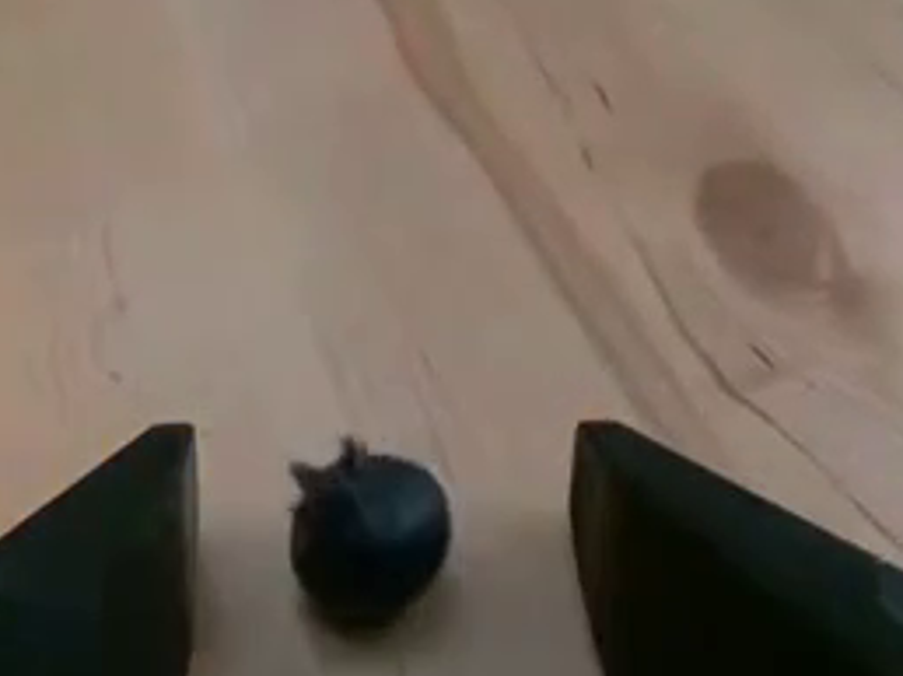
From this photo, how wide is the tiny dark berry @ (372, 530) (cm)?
about 1.4 centimeters
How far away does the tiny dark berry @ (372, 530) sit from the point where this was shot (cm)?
about 9.8 centimeters
